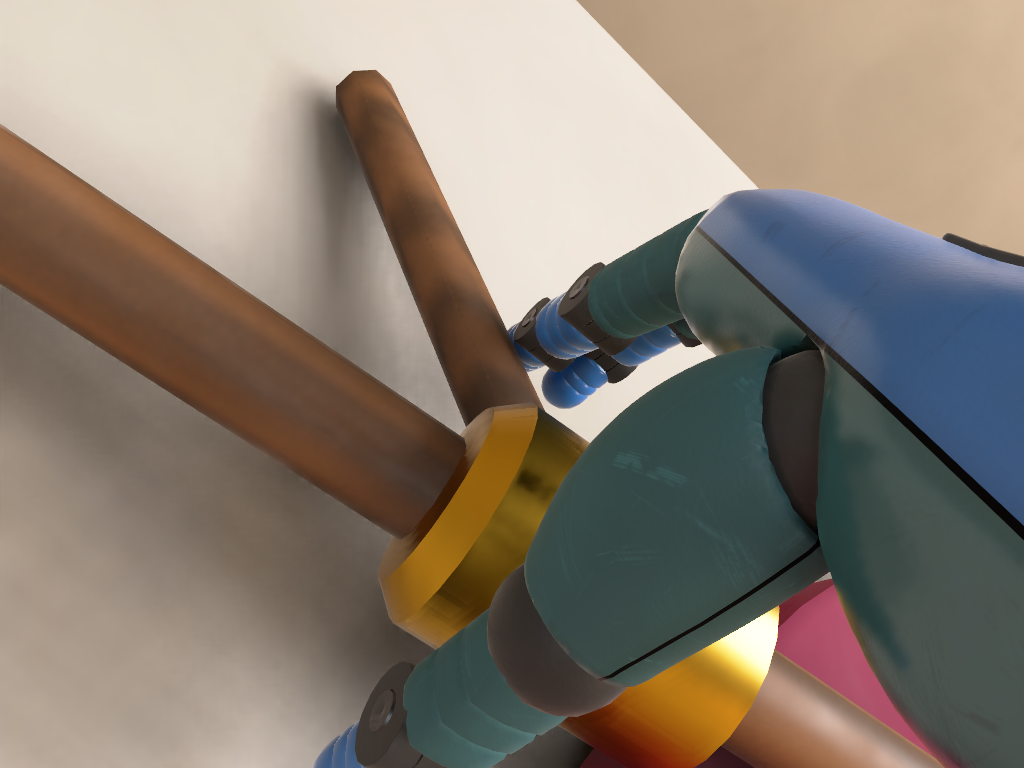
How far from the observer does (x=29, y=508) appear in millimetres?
153

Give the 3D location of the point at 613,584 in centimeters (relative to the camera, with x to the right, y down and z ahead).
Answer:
(1.2, 2.4, 9.0)

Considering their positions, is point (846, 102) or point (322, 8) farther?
point (846, 102)

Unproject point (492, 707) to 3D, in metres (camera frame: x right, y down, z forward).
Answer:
(-0.003, 0.046, 0.107)

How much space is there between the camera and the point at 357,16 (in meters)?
0.284

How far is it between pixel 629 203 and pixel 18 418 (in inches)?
10.68

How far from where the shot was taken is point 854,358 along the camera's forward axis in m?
0.076

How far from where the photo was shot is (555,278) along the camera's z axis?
297 mm

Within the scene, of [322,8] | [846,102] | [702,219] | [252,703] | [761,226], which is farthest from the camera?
[846,102]

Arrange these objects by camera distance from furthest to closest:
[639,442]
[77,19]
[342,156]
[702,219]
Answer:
[342,156]
[77,19]
[702,219]
[639,442]

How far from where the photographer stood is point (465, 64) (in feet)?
1.039

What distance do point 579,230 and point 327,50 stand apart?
0.396 feet

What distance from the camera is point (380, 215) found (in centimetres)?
22.8

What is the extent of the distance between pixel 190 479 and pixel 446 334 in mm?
71

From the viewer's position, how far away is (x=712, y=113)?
5.987ft

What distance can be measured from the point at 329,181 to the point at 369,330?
53mm

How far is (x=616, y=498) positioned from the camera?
0.293ft

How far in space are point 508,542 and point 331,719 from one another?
0.237 feet

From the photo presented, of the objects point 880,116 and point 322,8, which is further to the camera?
point 880,116

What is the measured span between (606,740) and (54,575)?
0.383ft

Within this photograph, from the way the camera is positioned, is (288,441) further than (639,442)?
Yes

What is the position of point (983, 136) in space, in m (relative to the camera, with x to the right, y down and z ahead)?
(1.073, -0.563, 1.714)

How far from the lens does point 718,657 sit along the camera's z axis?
0.486 feet
